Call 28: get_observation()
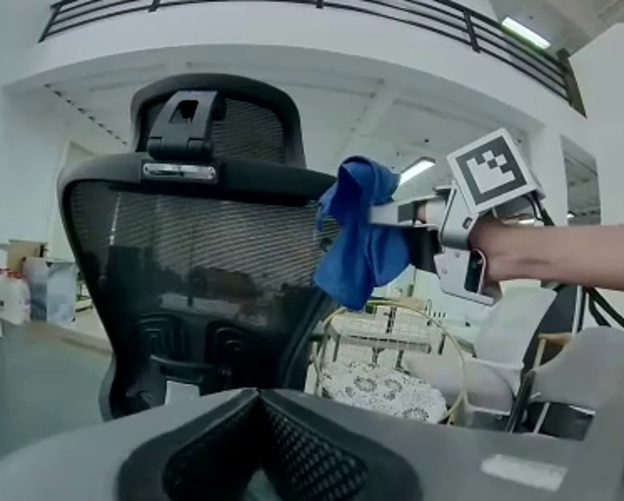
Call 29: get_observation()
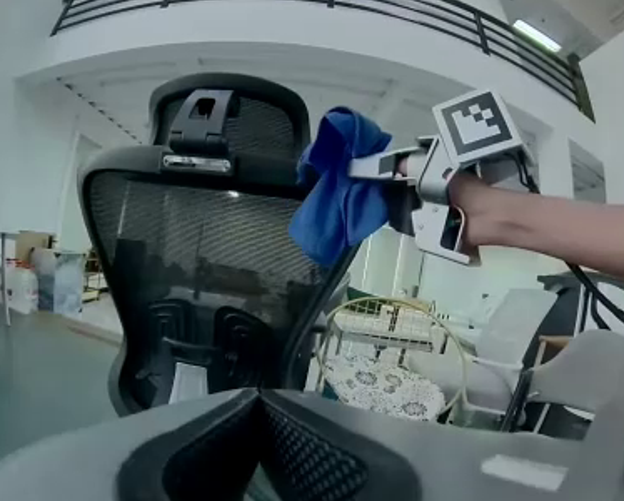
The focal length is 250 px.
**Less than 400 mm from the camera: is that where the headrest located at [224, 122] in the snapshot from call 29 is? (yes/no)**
Yes.

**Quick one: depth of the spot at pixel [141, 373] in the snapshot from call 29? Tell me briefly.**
Roughly 451 mm.

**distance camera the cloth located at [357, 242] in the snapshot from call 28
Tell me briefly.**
356 mm from the camera.

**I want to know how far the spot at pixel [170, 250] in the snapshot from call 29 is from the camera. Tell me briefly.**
I'd say 411 mm.

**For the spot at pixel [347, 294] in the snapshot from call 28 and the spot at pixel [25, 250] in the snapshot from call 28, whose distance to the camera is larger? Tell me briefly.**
Farther: the spot at pixel [25, 250] in the snapshot from call 28

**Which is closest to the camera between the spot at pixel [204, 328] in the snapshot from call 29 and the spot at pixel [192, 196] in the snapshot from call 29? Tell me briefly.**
The spot at pixel [192, 196] in the snapshot from call 29, by the look of it.

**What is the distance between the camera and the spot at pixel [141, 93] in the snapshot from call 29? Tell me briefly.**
Its depth is about 2345 mm.

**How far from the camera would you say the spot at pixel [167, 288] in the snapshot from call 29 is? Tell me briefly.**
Close to 438 mm.

